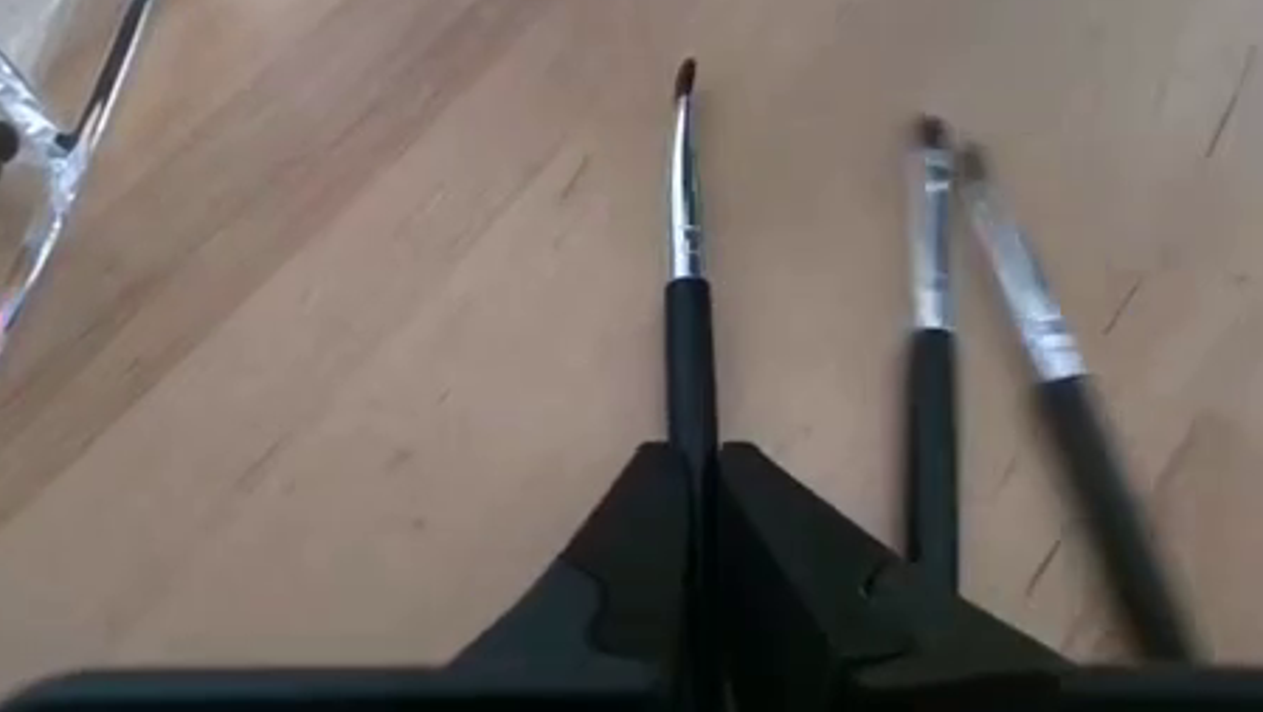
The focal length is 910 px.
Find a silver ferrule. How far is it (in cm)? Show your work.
Position in the image: (1050, 344)
Opposite edges: (976, 181), (1065, 378)
Apparent size = √((1065 - 976)² + (378 - 181)²) = 216 px
Real size ≈ 2.4 cm
Distance = focal length · real size / apparent size = 910 · 2.4 / 216 = 10.1 cm
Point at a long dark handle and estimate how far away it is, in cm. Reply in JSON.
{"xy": [1081, 440], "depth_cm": 9.2}
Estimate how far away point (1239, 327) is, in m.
0.10
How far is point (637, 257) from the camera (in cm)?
9.9
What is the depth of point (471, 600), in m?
0.09
